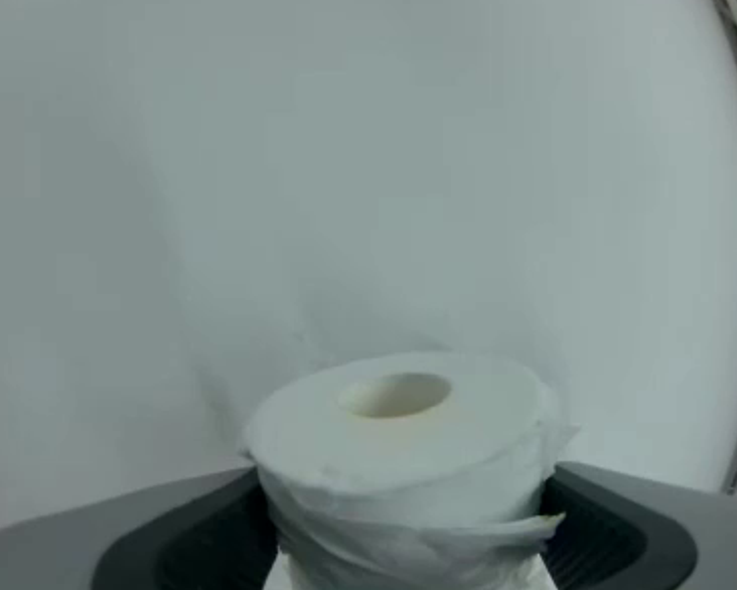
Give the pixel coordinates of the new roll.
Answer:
[399, 474]

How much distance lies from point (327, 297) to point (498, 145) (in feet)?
0.720

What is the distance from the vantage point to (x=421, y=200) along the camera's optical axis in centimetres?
25.5

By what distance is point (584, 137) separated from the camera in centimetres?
29.4

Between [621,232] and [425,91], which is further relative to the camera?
[621,232]

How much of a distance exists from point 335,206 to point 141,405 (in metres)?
0.226

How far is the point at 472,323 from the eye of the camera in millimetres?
276

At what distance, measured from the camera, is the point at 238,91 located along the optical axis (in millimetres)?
215

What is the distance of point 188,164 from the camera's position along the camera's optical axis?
21.3 cm

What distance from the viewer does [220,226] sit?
0.222 metres

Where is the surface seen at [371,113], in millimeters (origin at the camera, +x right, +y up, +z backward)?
(-1, 153, -240)

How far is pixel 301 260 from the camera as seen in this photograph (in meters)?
0.237

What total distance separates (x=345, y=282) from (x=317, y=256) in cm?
3.0

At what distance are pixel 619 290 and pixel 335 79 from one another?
1.345ft

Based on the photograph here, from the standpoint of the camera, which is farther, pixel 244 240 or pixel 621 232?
pixel 621 232

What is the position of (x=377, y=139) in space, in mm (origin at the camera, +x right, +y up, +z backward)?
(5, 130, -243)

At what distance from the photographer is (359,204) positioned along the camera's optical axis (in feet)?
0.802
